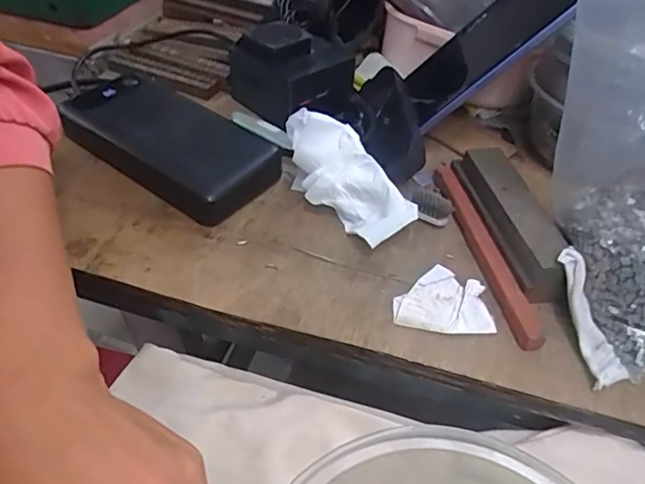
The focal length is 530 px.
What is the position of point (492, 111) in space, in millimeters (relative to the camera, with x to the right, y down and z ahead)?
(144, -111, 448)

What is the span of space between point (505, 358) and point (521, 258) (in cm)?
6.0

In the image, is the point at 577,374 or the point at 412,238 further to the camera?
the point at 412,238

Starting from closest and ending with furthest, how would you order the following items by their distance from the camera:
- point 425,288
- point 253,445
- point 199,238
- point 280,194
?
1. point 253,445
2. point 425,288
3. point 199,238
4. point 280,194

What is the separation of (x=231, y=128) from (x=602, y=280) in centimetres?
25.1

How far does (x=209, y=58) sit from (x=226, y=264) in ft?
0.771

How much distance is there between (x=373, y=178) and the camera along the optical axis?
12.79 inches

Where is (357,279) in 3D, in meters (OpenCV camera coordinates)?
(0.021, 0.022, 0.311)

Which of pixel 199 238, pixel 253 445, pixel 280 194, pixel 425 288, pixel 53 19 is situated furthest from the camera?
pixel 53 19

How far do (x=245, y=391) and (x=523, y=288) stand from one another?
16.3 cm

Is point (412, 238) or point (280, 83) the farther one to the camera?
point (280, 83)

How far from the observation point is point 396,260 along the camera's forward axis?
324mm

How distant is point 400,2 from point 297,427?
0.365 meters

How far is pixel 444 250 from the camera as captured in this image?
33.2 centimetres

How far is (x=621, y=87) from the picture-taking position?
31.9 cm

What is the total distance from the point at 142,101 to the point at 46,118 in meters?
0.100

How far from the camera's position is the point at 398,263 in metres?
0.322

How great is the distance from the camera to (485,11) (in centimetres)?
42.9

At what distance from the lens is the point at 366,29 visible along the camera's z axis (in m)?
0.496

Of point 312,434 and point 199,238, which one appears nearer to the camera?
point 312,434

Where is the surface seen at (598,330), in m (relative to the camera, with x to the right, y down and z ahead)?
(0.145, 0.047, 0.278)

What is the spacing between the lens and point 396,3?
443 millimetres

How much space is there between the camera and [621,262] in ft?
0.875
